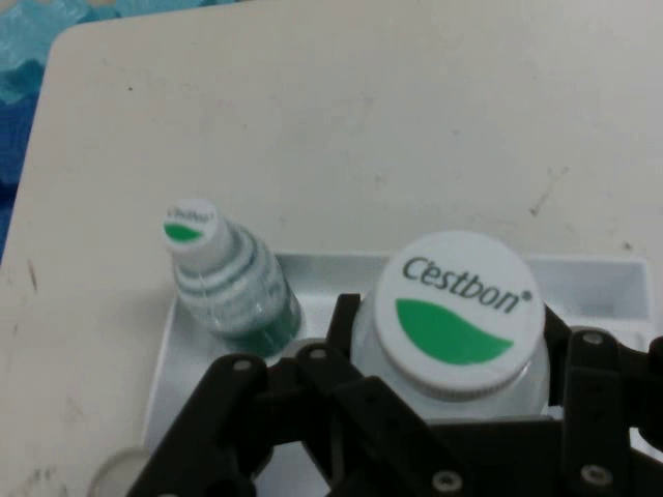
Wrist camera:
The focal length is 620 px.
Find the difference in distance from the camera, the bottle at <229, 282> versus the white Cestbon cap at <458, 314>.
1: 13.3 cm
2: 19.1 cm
2
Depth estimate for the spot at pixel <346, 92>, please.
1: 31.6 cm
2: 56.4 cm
2
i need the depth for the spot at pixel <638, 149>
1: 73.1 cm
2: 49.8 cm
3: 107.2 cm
2
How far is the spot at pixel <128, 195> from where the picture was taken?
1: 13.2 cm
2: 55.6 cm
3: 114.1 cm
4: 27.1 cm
2
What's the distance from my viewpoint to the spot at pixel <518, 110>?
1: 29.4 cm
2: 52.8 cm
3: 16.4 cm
2
